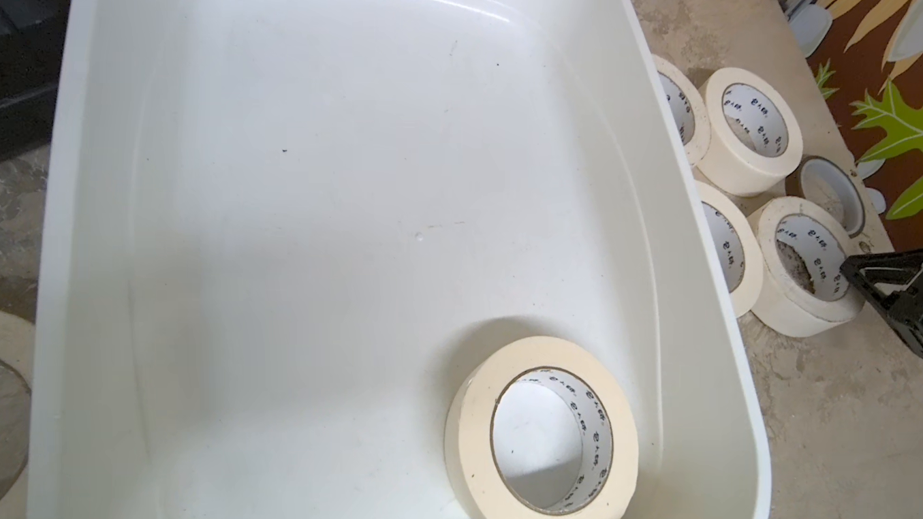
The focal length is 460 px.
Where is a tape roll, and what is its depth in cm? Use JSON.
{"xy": [552, 364], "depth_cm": 28.7}
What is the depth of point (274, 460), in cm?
25.3
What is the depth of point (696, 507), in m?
0.270
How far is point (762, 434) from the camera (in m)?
0.255
